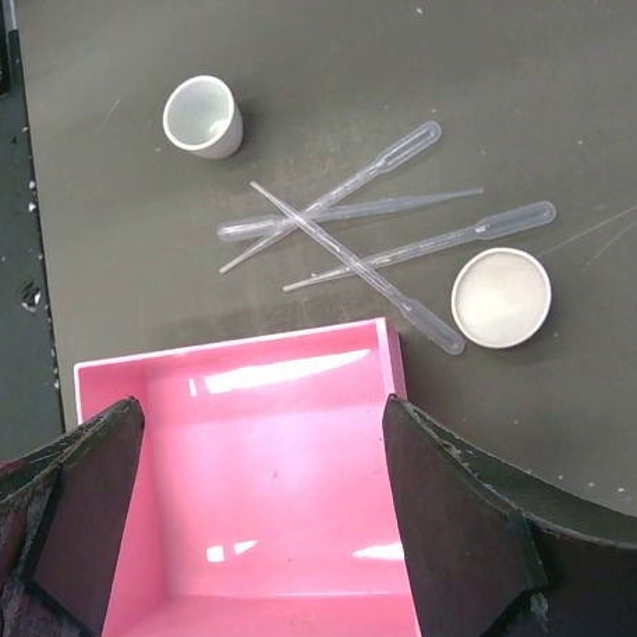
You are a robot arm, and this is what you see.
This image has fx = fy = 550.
What is the projected distance from the fingertips to the pink rectangular plastic bin at (262, 551) along the approach direction? Reply in plain English.
1.2 in.
Which way, and how far, should the hand shift sideways to be centered on the deeper white cup-shaped dish at (200, 119)? Reply in plain English.
1.7 in to the left.
The deeper white cup-shaped dish at (200, 119): still ahead of the fingertips after they advance 20 in in the direction they face? (yes/no)
No
